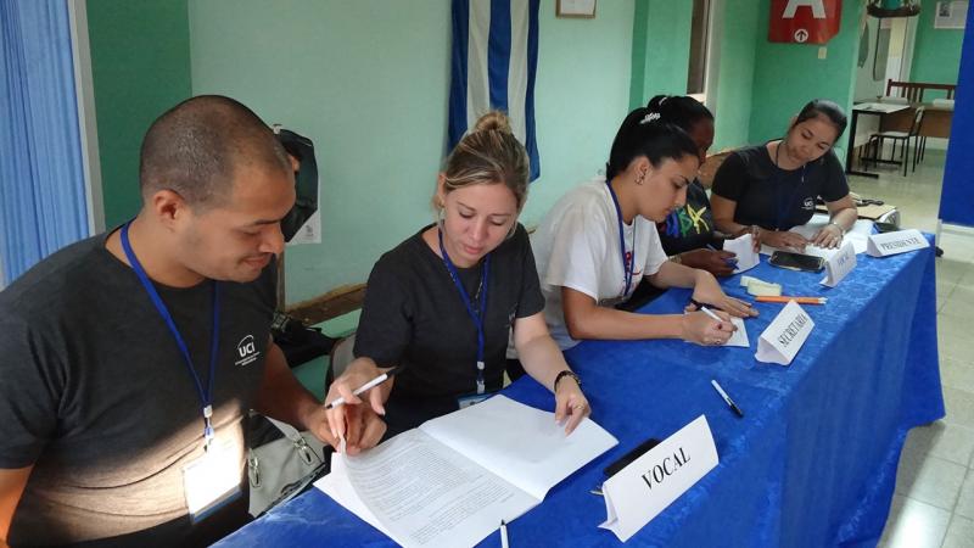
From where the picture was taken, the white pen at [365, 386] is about 1.32 meters away.
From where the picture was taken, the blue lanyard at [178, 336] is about 1.26 meters away.
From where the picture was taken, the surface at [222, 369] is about 1.34 meters away.
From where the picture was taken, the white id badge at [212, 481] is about 1.35 meters away.
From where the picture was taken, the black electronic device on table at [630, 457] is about 1.34 meters away.
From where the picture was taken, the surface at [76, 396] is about 1.17 meters away.
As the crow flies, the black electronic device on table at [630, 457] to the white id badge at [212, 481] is 0.56 meters.
